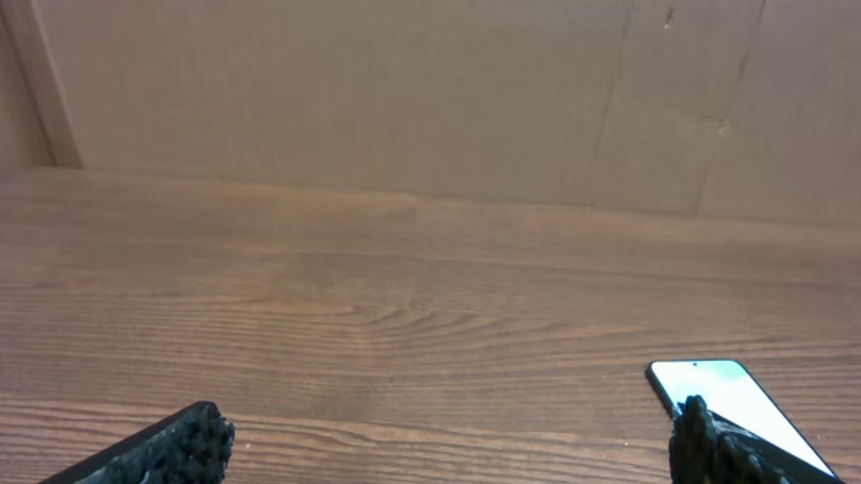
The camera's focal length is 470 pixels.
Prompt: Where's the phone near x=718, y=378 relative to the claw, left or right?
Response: right

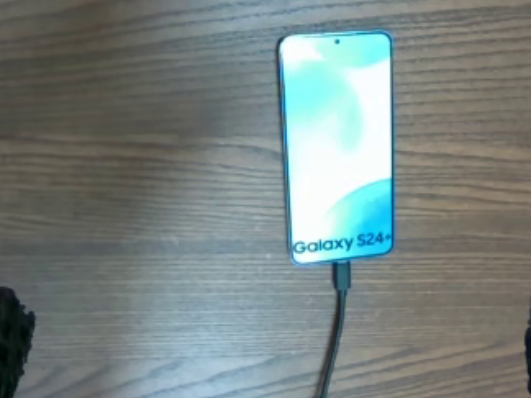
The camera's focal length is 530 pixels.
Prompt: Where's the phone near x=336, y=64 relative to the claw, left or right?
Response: right

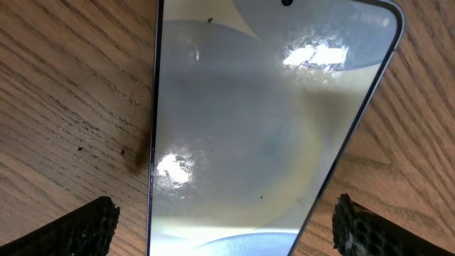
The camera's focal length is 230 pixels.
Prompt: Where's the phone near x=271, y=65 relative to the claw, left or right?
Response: right

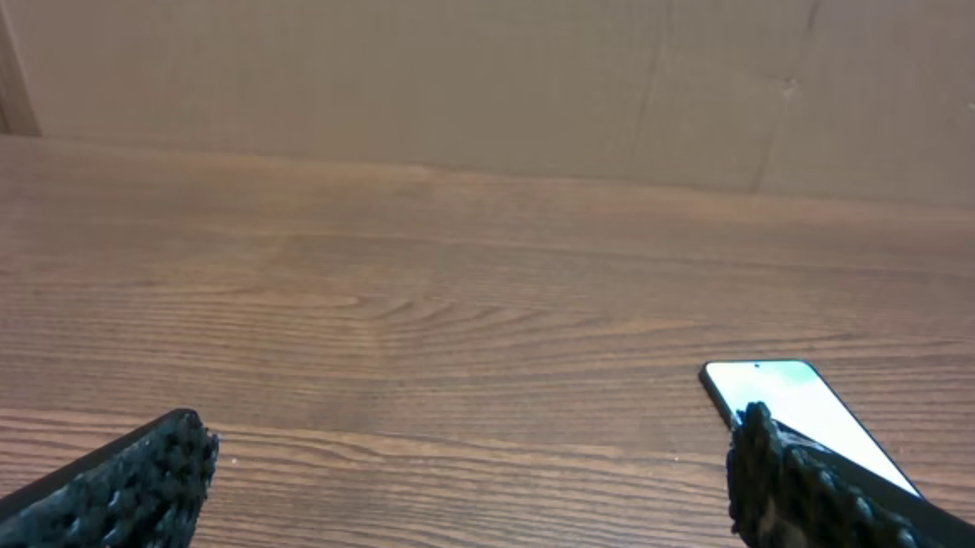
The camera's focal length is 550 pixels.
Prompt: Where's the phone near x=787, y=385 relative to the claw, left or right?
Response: right

